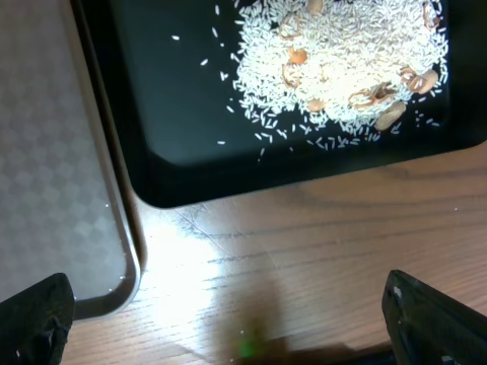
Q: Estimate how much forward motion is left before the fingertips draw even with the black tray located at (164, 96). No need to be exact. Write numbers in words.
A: nineteen centimetres
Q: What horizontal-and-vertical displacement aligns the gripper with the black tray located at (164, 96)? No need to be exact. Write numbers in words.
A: left by five centimetres / up by two centimetres
